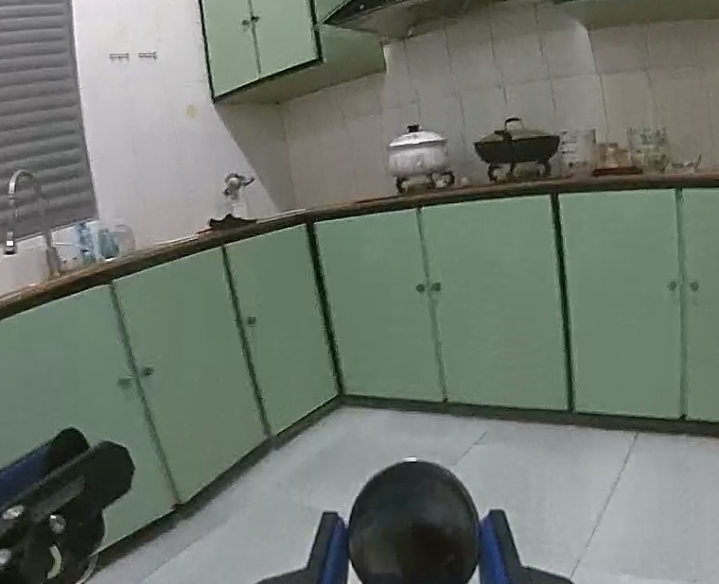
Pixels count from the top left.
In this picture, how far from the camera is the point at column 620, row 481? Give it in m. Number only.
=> 1.390
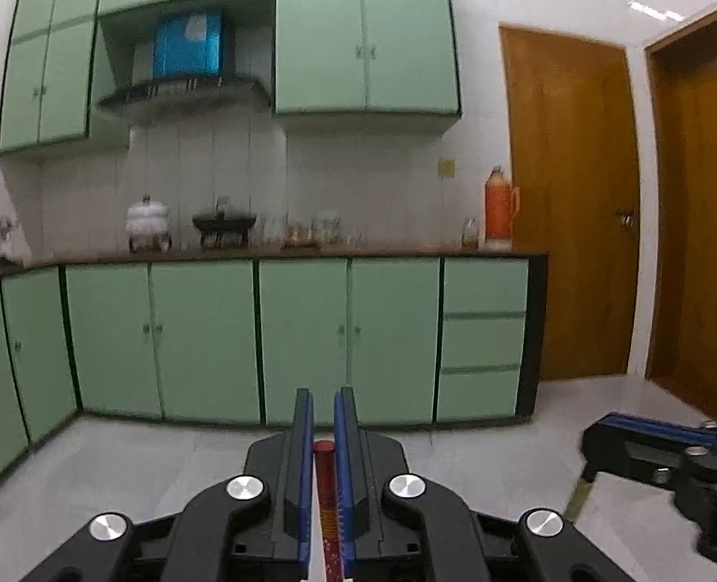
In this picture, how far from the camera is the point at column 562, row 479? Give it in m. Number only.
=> 1.435
